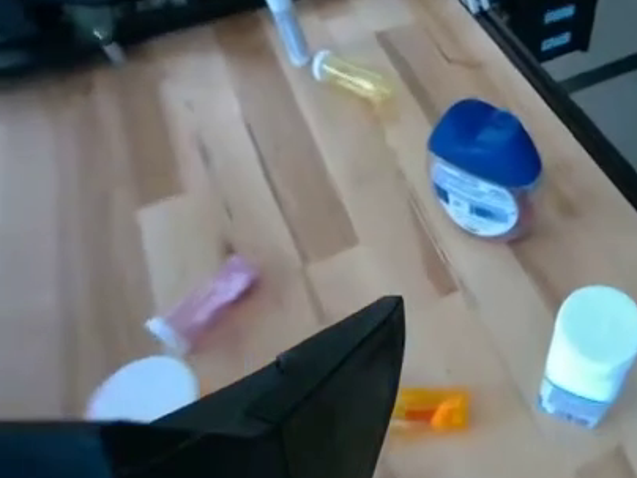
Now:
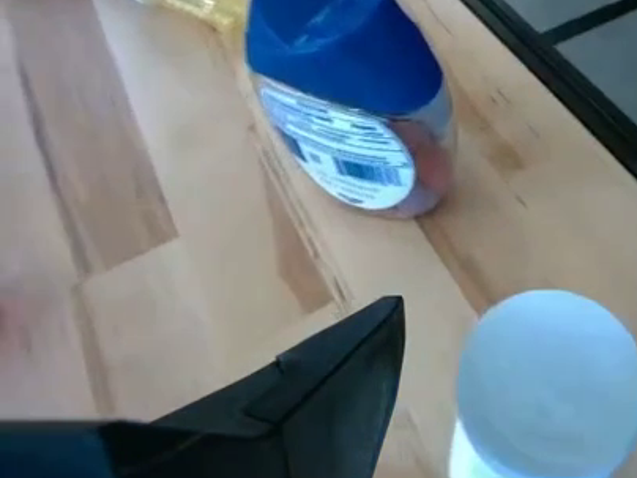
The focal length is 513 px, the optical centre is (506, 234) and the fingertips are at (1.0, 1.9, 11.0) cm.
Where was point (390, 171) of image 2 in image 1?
[503, 215]
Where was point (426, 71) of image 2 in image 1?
[535, 164]
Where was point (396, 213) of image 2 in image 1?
[497, 239]
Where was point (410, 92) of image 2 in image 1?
[526, 175]
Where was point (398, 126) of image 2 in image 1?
[515, 193]
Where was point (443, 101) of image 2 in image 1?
[540, 179]
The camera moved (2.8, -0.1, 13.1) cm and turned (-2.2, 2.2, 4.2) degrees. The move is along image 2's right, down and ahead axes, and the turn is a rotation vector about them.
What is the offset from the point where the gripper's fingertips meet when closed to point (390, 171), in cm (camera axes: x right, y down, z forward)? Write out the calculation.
Same point in image 1: (503, 215)
Lens distortion: small
Without the rotation = (503, 215) rotated by (2.2, -2.2, -4.2) degrees = (481, 196)
Parallax in x = 481 - 390 = 91 px
Pixels from centre = 481 - 506 = -25 px
Depth = (focal length × move right - pixels from centre × move ahead) / parallax = (513 × 2.8 - (-25) × 13.1) / 91 = (1436.4 - (-327.5)) / 91 = 1763.9 / 91 = 19.4 cm
Right of the camera = (x - centre x) × depth / focal length = (390 - 506) × 19.4 / 513 = -4.4 cm
Down from the camera = (y - centre y) × depth / focal length = (171 - 234) × 19.4 / 513 = -2.4 cm
From the fingertips = (right, down, depth) - fingertips = (-4.4, -2.4, 19.4) - (1.0, 1.9, 11.0) = (-5.4, -4.3, 8.4) cm
Would closing now pinch that exact spot? no
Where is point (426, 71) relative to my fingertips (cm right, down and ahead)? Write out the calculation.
Same point in image 1: (535, 164)
Lens distortion: small
Without the rotation = (535, 164) rotated by (2.2, -2.2, -4.2) degrees = (509, 143)
Parallax in x = 509 - 426 = 83 px
Pixels from centre = 509 - 506 = 3 px
Depth = (focal length × move right - pixels from centre × move ahead) / parallax = (513 × 2.8 - 3 × 13.1) / 83 = (1436.4 - 39.3) / 83 = 1397.1 / 83 = 16.8 cm
Right of the camera = (x - centre x) × depth / focal length = (426 - 506) × 16.8 / 513 = -2.6 cm
Down from the camera = (y - centre y) × depth / focal length = (71 - 234) × 16.8 / 513 = -5.3 cm
From the fingertips = (right, down, depth) - fingertips = (-2.6, -5.3, 16.8) - (1.0, 1.9, 11.0) = (-3.6, -7.2, 5.8) cm
Would closing now pinch that exact spot? no
